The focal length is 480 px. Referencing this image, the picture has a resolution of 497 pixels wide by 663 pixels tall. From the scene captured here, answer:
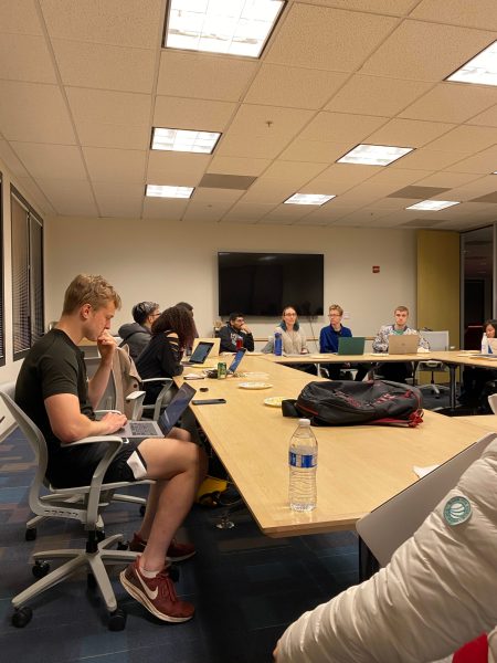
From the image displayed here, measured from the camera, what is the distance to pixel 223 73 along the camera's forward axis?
10.2ft

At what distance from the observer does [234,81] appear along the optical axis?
10.5ft

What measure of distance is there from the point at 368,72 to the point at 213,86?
1.02 metres

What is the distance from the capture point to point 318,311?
830 cm

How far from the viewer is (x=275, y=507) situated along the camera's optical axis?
1144mm

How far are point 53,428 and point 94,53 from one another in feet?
7.62

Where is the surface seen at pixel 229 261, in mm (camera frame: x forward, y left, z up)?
(7883, 315, 1144)

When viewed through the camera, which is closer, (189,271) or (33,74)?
(33,74)

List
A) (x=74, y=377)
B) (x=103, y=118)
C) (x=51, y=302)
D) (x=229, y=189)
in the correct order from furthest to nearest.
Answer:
(x=51, y=302) → (x=229, y=189) → (x=103, y=118) → (x=74, y=377)

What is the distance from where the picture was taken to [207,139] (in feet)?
14.3

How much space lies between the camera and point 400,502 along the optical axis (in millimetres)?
1007

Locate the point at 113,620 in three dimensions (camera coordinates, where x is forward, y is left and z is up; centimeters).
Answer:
(178, 50, -106)

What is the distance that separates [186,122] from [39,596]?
3351mm

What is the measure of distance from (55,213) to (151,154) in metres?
3.22

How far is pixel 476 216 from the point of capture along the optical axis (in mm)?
7512

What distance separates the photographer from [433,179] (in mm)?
5551

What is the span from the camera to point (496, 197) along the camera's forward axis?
640cm

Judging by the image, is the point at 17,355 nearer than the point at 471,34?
No

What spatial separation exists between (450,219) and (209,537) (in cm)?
691

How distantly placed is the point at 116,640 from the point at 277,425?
962mm

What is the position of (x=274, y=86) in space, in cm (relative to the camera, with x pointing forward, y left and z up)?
(329, -18, 166)

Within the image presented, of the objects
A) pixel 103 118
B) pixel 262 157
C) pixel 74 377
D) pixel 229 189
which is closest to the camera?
pixel 74 377

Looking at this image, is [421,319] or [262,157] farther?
[421,319]
